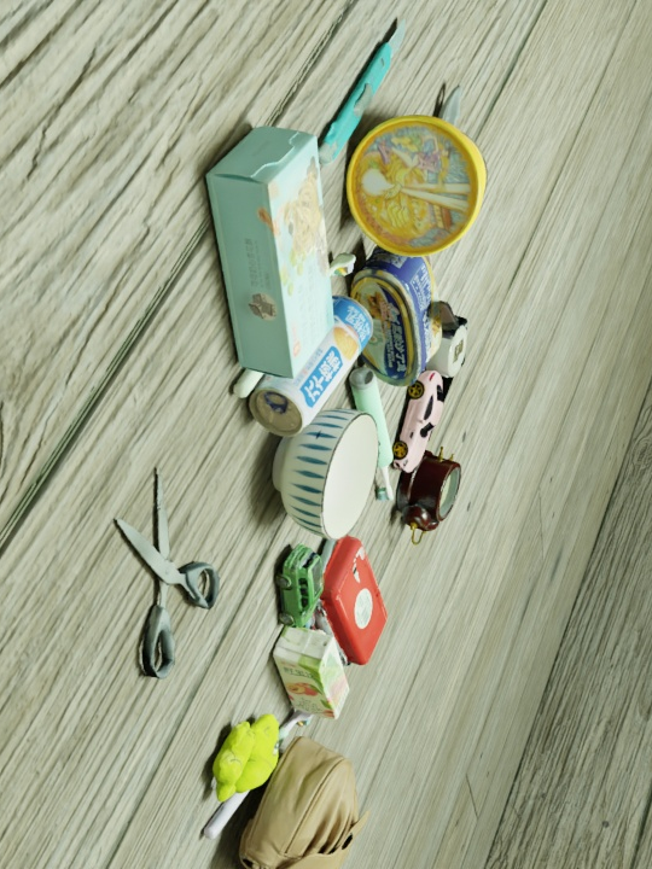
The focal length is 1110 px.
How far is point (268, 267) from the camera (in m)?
0.789
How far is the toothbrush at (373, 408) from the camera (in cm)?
116.5
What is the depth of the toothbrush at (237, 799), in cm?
109.2
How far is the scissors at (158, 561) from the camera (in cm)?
82.5
